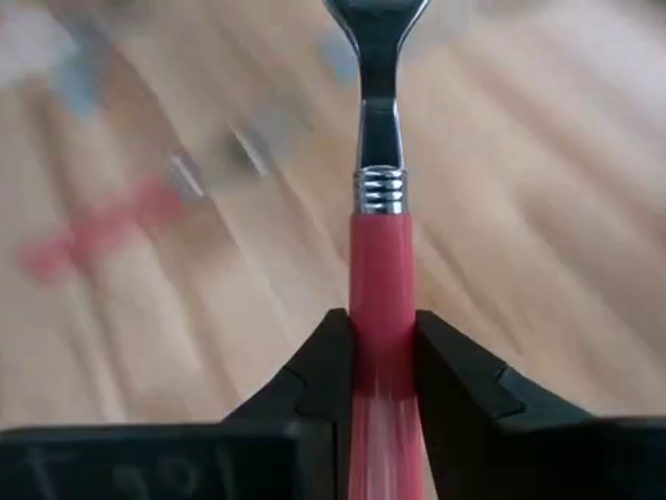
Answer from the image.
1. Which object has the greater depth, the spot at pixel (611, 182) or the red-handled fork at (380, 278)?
The spot at pixel (611, 182)
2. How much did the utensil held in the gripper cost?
I can't tell its price from the photo.
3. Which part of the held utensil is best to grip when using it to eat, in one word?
Handle
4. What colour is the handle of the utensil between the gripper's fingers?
Pinkish red
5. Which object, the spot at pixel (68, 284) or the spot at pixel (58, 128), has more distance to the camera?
The spot at pixel (58, 128)
